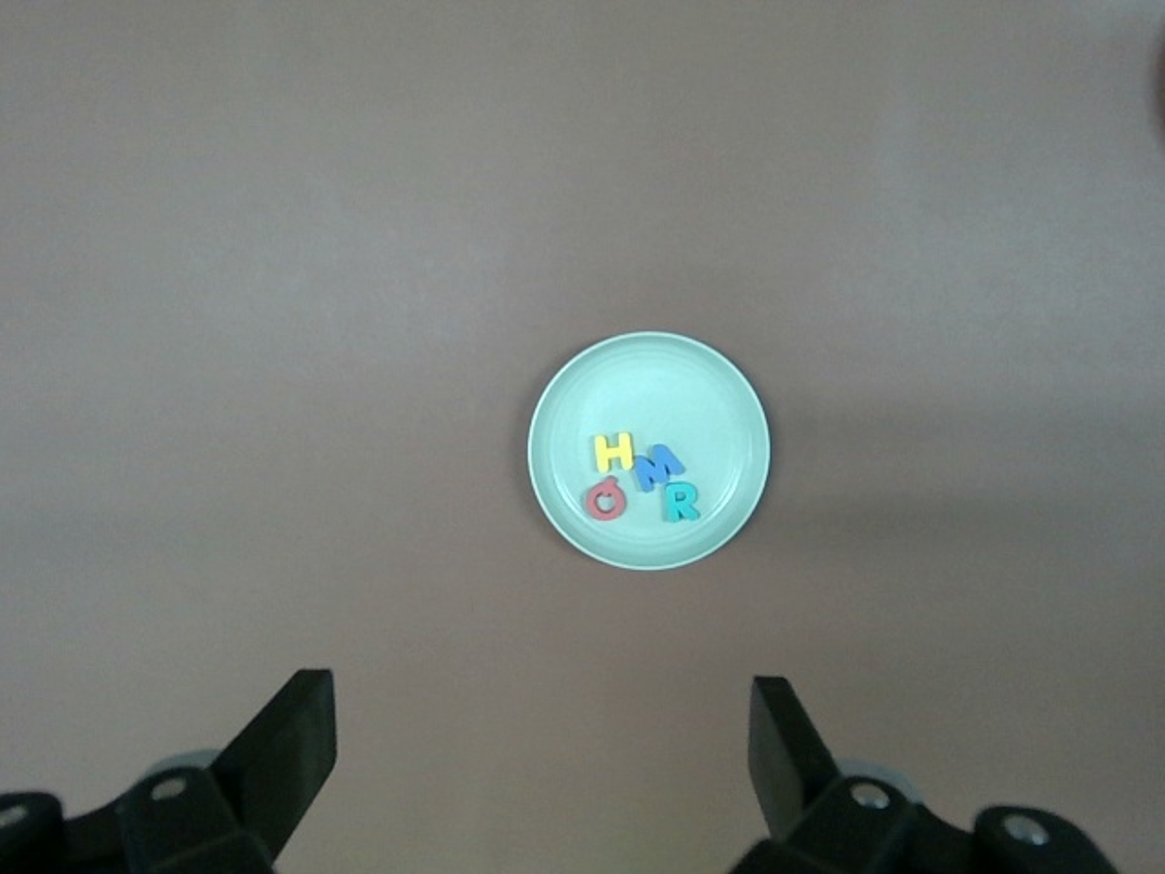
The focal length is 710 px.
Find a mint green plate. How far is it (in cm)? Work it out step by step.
Location: (665, 390)
Edge pixels: (528, 450), (769, 450)
Span in pixels = 769 − 528 = 241 px
Actual span ≈ 19.9 cm
Distance from the camera = focal length × actual span / span in pixels = 710 × 19.9 / 241 = 58.6 cm
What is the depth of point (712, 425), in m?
0.600
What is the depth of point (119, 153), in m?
0.582
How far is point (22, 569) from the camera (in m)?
0.636
